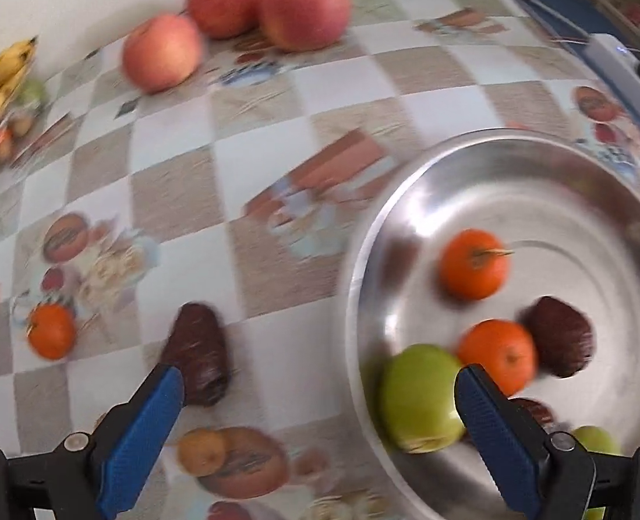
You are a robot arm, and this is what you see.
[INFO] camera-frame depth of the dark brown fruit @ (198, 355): 0.16 meters
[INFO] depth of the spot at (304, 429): 0.17 meters
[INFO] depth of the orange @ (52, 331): 0.17 meters
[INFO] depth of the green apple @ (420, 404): 0.13 meters
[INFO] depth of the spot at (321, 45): 0.26 meters
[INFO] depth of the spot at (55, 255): 0.22 meters
